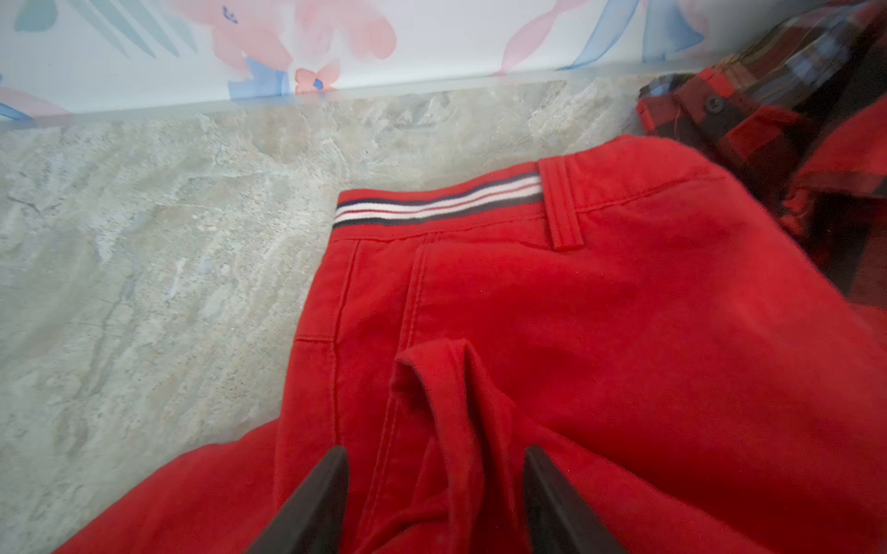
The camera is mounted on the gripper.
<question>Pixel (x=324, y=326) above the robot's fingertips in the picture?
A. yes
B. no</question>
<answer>A</answer>
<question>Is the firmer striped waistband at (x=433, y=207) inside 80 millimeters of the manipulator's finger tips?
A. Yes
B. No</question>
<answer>B</answer>
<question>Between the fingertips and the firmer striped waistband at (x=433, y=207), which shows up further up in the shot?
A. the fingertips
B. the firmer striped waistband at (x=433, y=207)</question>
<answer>B</answer>
